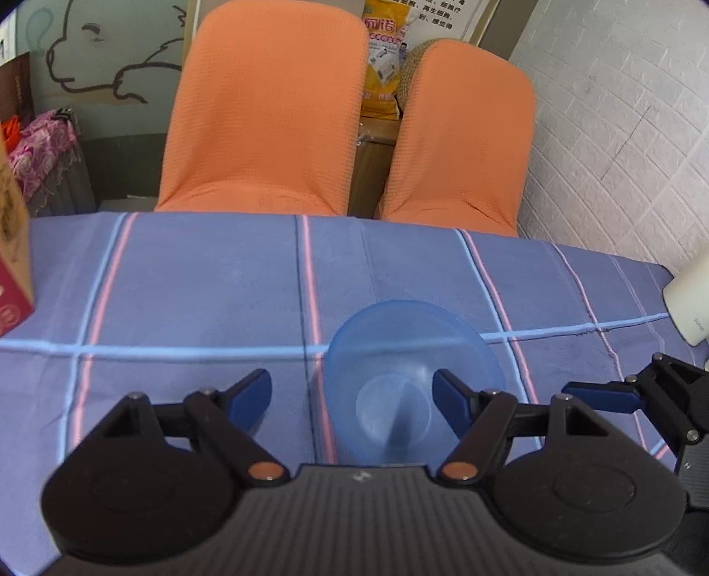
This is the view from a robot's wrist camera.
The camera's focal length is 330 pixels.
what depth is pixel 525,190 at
Pixel 525,190 lies at roughly 0.927 meters from the camera.
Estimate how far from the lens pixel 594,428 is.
The depth of pixel 594,428 is 0.070 meters.
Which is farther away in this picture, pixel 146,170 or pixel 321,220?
When pixel 146,170 and pixel 321,220 are compared by camera distance, the farther is pixel 146,170.
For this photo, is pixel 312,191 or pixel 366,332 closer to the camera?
Between pixel 312,191 and pixel 366,332, the one that comes first in depth is pixel 366,332.
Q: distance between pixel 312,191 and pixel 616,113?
Pixel 312,191 and pixel 616,113 are 0.791 meters apart.
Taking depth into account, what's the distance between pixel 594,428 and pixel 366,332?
Straight-line distance, pixel 594,428 to pixel 366,332: 0.115 meters.
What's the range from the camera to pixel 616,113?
Looking through the camera, pixel 616,113 is about 0.562 meters away.
